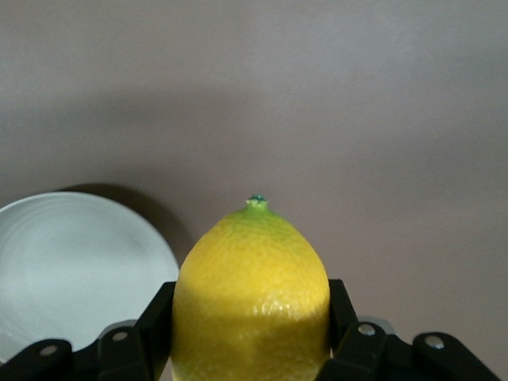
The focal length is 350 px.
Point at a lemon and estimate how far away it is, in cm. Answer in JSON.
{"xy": [251, 307], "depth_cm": 10.9}
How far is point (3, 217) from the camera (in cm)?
29.4
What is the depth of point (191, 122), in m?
0.319
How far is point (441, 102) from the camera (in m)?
0.342
